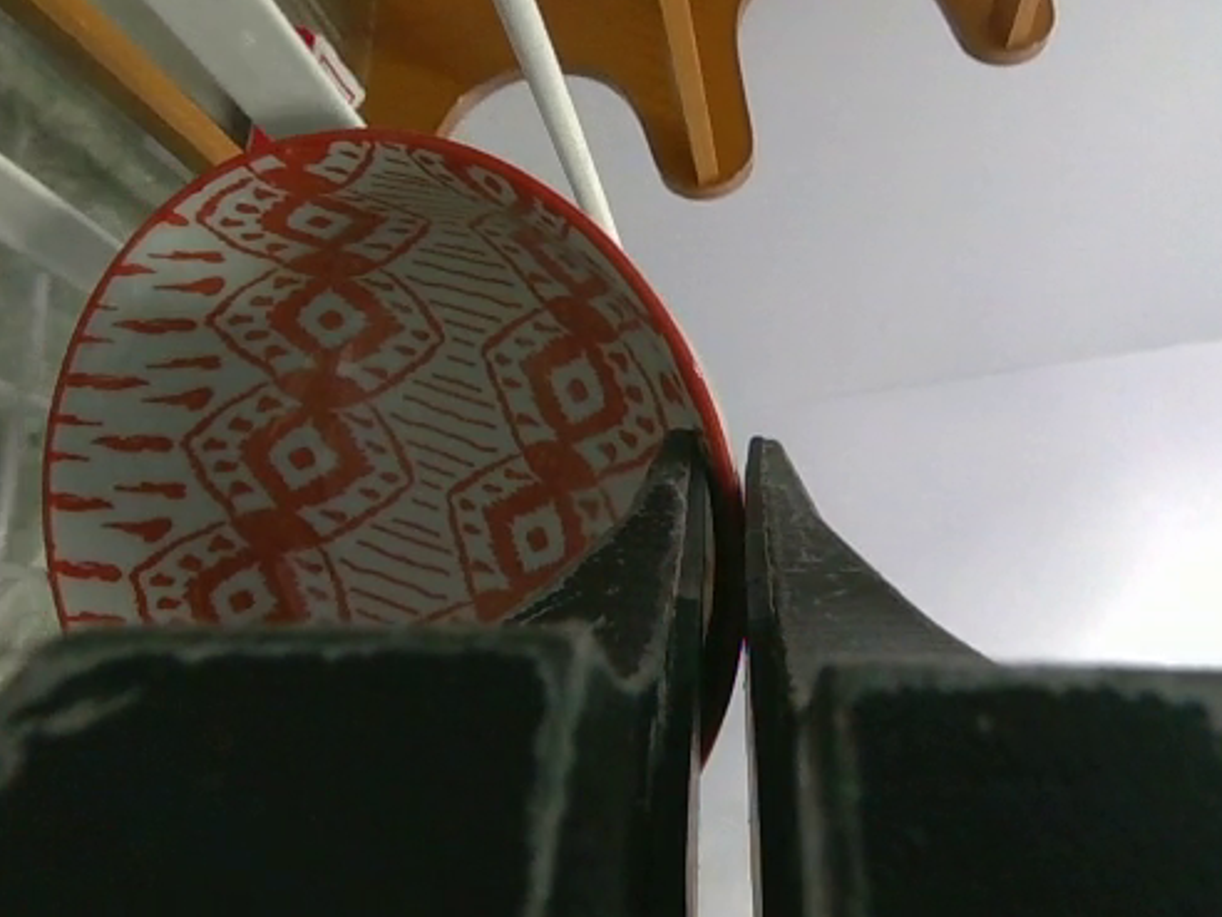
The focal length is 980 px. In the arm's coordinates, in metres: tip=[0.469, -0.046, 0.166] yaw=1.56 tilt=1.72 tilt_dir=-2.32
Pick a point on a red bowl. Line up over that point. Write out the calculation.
Red bowl: pixel (371, 383)
Where the gripper would land: (59, 597)
Offset right in the image ≈ -0.023 m, after correcting for the viewing angle (in raw pixels, the point is right of the landing spot)
Offset up in the image ≈ 0.022 m
Image right, in the arm's axes = (cos(yaw), sin(yaw)) = (cos(1.56), sin(1.56)) = (0.011, 1.000)
Image up, in the arm's axes = (-sin(yaw), cos(yaw)) = (-1.000, 0.011)
Move = offset right * image right + offset up * image up = -0.023 * (0.011, 1.000) + 0.022 * (-1.000, 0.011) = (-0.022, -0.023) m
Goal = tip + move = (0.469, -0.046) + (-0.022, -0.023) = (0.447, -0.069) m
Length of the move = sqrt((-0.022)^2 + (-0.023)^2) = 0.032 m
Lined up before the move (within 0.02 m)? 0.032 >= 0.02, so no
